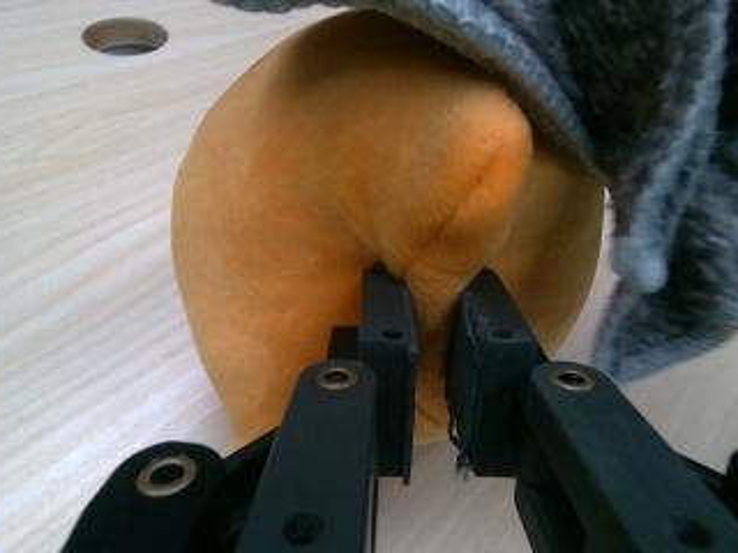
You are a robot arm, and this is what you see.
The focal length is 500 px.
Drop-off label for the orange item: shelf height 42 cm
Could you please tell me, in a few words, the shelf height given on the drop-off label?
42 cm

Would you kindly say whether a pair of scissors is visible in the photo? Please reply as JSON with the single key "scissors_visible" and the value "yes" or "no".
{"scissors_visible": "no"}

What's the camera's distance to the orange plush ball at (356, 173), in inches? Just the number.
3

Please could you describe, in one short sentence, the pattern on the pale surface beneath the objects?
It has a streaky, light wood-grain pattern.

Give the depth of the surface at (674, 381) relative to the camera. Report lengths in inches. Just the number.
8

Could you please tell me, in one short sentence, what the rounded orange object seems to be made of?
It seems to be made of soft, plush fabric.

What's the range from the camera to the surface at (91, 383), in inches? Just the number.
7

